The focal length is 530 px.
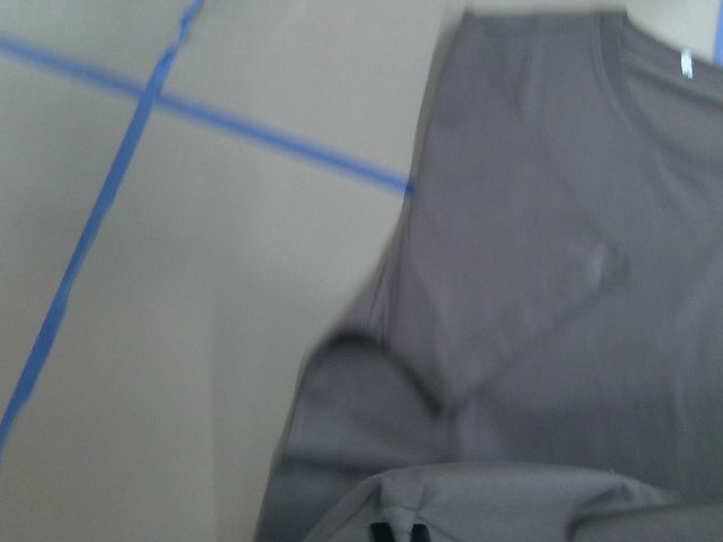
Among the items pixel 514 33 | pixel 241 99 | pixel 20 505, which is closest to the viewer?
pixel 20 505

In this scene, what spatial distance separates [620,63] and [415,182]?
0.195 meters

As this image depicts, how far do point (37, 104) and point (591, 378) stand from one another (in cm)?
40.4

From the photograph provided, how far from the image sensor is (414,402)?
330 mm

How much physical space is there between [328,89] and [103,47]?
0.152 metres

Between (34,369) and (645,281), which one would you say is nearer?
(34,369)

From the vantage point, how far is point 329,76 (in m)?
0.369

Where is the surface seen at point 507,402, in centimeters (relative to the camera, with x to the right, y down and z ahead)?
(9.4, 8.3, 33.9)

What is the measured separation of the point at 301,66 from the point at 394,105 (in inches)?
2.79

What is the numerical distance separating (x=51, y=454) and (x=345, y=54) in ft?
1.039

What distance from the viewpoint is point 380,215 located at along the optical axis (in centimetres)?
35.5

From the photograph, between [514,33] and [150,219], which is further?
[514,33]

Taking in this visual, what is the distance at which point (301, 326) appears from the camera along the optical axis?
13.12 inches

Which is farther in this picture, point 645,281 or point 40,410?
point 645,281

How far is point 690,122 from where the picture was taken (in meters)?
0.403

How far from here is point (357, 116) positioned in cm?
36.6

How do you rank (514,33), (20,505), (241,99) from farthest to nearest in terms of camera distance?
(514,33), (241,99), (20,505)

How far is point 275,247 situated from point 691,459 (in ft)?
1.017

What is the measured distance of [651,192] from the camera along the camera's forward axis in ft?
1.266

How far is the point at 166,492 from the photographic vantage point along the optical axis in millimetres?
304

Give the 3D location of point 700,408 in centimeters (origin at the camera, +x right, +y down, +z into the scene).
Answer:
(23.1, 9.2, 35.7)

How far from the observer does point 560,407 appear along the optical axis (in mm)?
346

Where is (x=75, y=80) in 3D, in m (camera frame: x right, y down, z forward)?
(-0.188, -0.127, 0.343)
